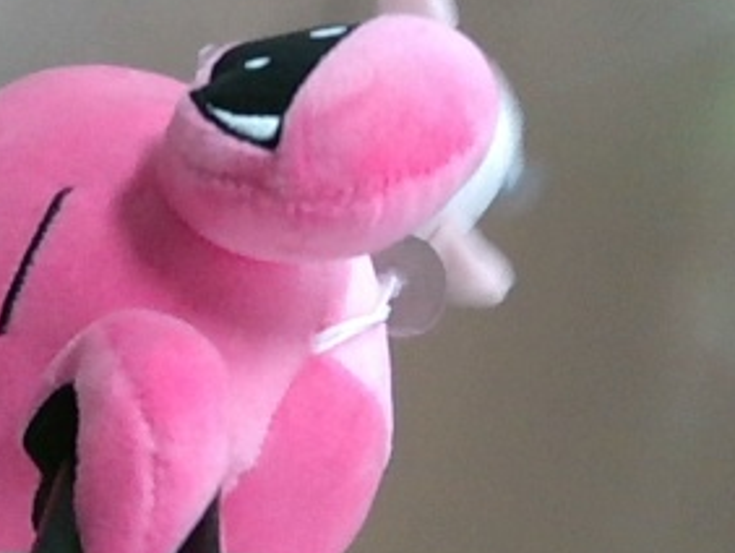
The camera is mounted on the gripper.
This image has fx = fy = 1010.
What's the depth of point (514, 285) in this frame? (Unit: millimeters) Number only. 664
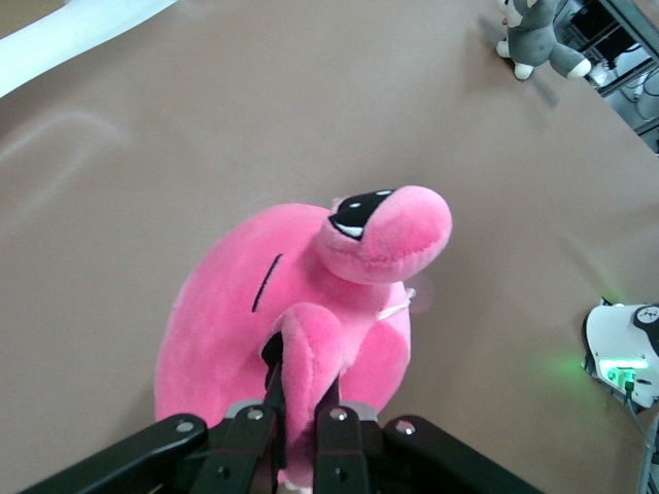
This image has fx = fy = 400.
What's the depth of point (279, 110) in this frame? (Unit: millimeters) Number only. 685
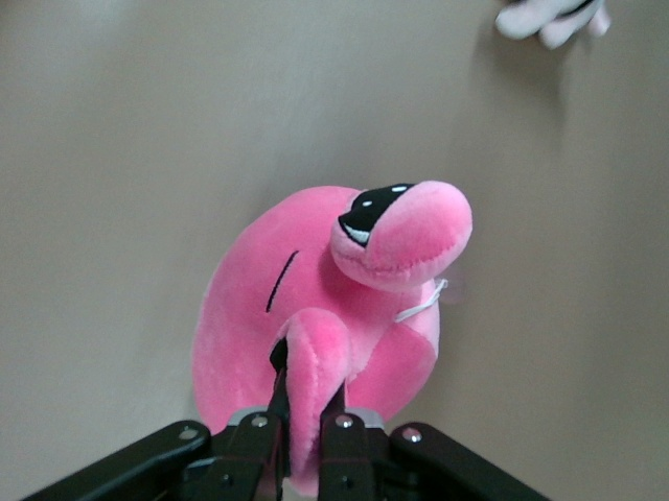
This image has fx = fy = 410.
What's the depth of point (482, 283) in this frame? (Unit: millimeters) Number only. 432
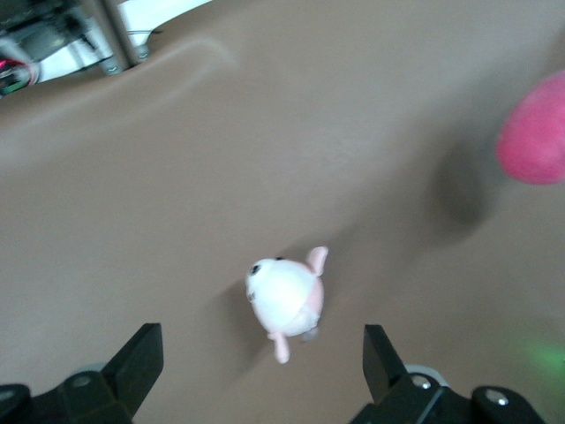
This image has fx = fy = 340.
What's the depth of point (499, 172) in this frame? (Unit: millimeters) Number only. 727
